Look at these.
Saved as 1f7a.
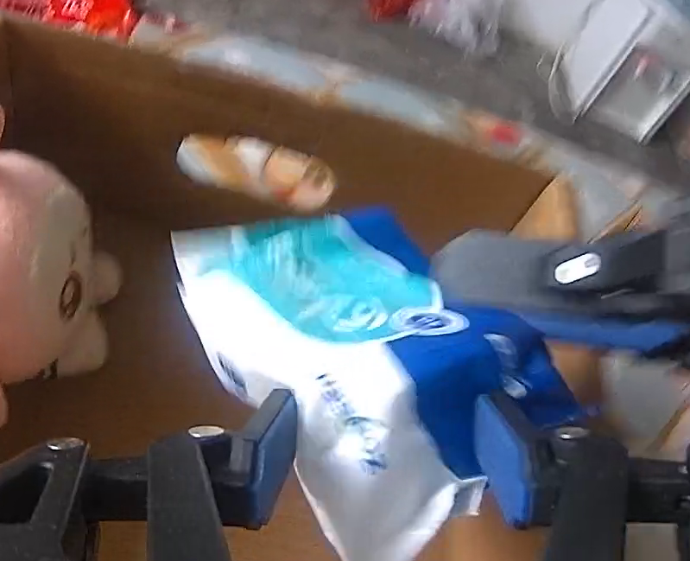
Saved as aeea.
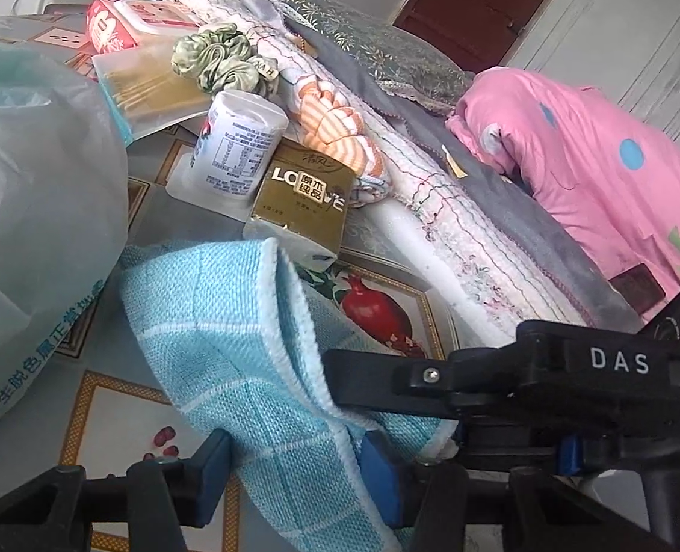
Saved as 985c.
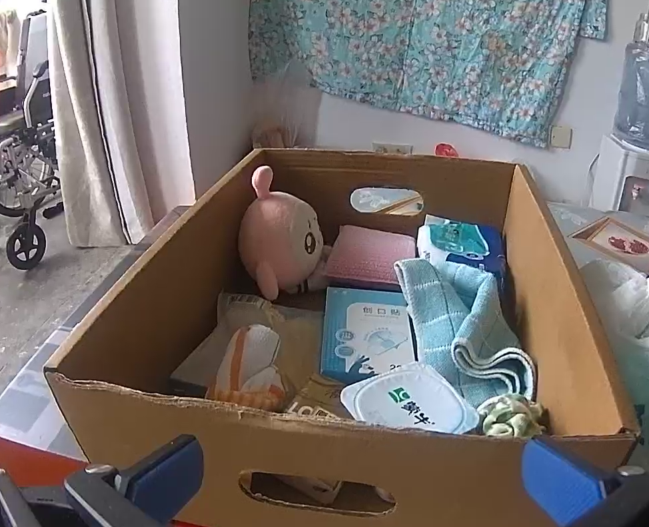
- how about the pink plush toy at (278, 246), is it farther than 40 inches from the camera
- No.
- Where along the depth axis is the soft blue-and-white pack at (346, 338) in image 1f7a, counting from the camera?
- Roughly 5.7 inches from the viewpoint.
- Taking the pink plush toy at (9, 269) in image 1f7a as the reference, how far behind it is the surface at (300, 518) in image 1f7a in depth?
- 2.5 inches behind.
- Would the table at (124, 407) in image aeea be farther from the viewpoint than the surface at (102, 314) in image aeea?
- No.
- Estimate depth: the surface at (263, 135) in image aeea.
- Depth: 9.5 inches.
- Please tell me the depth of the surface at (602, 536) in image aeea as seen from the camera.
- I'd say 2.4 inches.
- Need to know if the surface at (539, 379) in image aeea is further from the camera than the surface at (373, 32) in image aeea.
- No.
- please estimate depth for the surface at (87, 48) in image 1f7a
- Its depth is about 9.7 inches.
